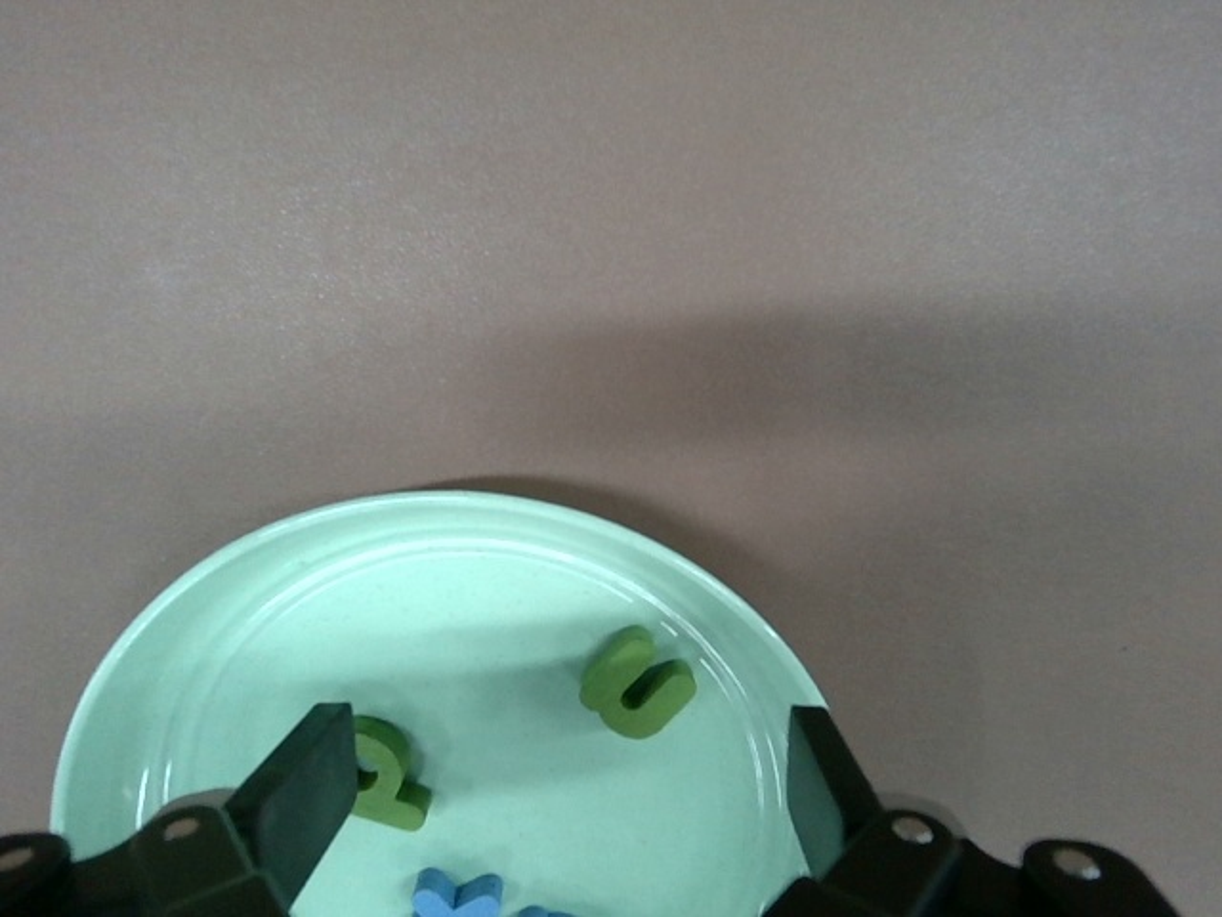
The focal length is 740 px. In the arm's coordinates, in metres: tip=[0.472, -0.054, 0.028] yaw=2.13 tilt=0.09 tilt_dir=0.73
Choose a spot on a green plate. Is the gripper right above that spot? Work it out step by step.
Green plate: pixel (451, 612)
Spot straight below the gripper: (575, 693)
Error right in the image ≈ -0.032 m
Error up in the image ≈ 0.020 m
Image right, in the arm's axes = (cos(yaw), sin(yaw)) = (cos(2.13), sin(2.13)) = (-0.531, 0.848)
Image up, in the arm's axes = (-sin(yaw), cos(yaw)) = (-0.848, -0.531)
Move = error right × image right + error up × image up = -0.032 × (-0.531, 0.848) + 0.020 × (-0.848, -0.531) = (0.000, -0.038) m
Target = tip + move = (0.472, -0.054) + (0.000, -0.038) = (0.472, -0.092) m
Distance to move = √(0.000² + (-0.038)²) = 0.038 m
Lined up (within 0.02 m)? 0.038 ≥ 0.02, so no
